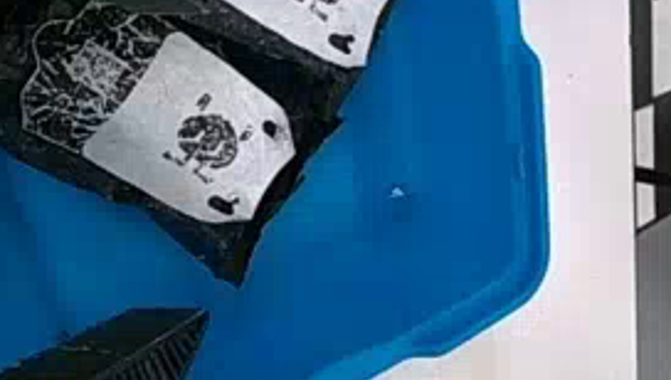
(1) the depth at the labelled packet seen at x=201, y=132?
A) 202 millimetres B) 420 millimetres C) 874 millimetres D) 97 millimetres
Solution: A)
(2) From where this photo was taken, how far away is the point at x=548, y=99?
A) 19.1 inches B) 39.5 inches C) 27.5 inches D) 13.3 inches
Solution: D)
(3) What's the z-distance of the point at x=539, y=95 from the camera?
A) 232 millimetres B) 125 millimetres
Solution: A)
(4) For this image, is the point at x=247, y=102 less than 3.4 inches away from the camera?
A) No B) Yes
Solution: A)
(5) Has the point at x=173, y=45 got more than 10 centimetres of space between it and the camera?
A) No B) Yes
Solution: B)
